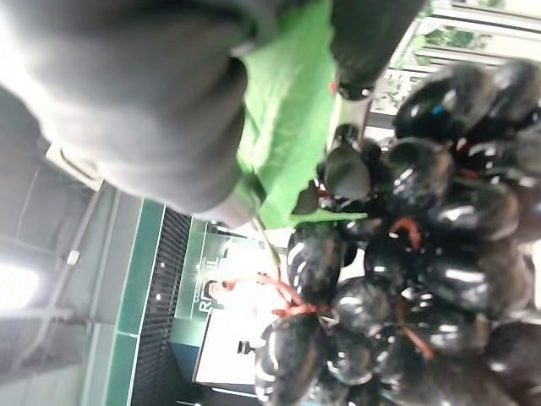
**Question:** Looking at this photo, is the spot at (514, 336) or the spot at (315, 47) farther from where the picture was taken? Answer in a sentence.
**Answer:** That's the spot at (514, 336).

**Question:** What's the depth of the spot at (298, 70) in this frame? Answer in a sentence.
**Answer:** The depth is 7.7cm.

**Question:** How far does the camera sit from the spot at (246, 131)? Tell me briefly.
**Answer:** Estimated at 9.5cm.

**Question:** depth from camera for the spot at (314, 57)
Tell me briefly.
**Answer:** Maybe 7.4cm.

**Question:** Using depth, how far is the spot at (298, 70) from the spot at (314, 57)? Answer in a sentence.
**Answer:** They're about 0.5cm apart.

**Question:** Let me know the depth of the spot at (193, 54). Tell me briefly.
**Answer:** 4.7cm.

